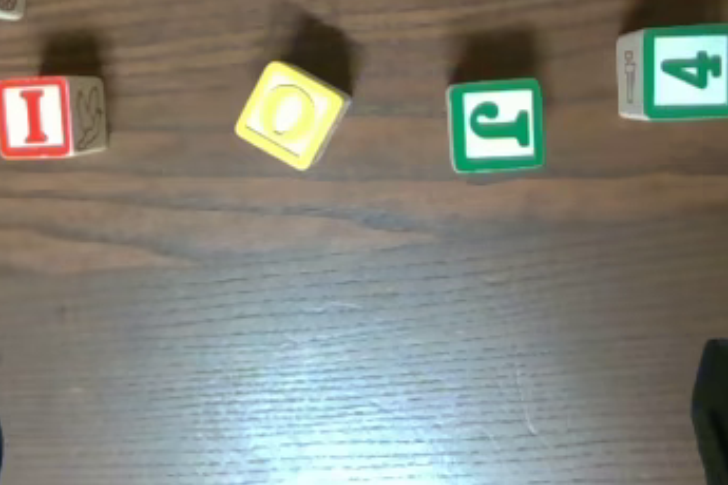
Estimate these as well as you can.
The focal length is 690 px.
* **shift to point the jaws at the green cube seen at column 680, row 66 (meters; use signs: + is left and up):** [-0.115, +0.010]
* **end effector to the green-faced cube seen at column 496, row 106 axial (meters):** 0.147
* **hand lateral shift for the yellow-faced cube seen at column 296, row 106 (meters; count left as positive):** +0.011
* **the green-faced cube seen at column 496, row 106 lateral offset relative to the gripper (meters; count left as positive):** -0.057
